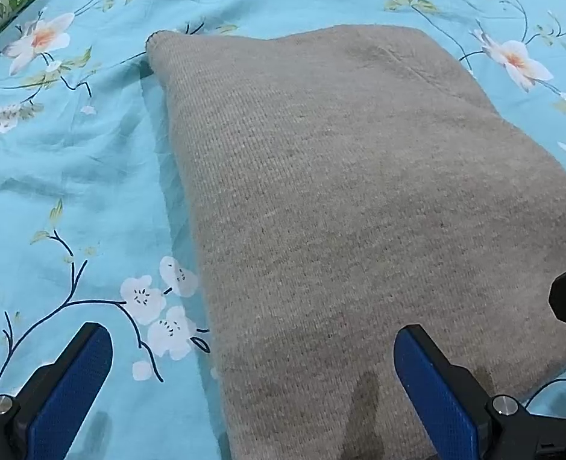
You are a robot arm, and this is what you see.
<question>Could you estimate how far point <208, 237> is from the camera (centimetres)? Number only.</question>
<answer>17.5</answer>
<question>the depth at point <353, 18> (centimetres)? Number only.</question>
<answer>34.2</answer>
<question>Can you tell how far point <494, 202> is from the camera (centimetres)? Number only.</question>
<answer>16.2</answer>
